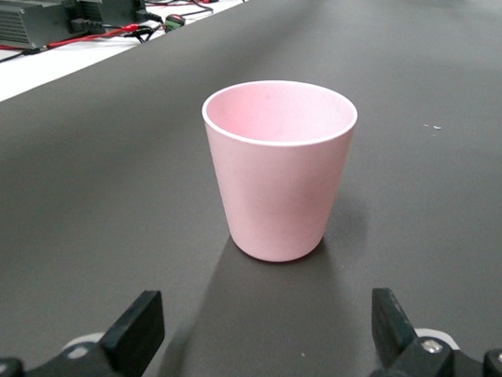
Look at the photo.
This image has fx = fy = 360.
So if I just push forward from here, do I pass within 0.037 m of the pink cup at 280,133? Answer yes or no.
No.
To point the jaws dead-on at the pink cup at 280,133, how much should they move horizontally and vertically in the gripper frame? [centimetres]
Right 0.3 cm, then up 8.3 cm.
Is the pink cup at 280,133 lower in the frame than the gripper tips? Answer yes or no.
No.
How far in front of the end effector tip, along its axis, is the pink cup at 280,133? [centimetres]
5.8 cm.
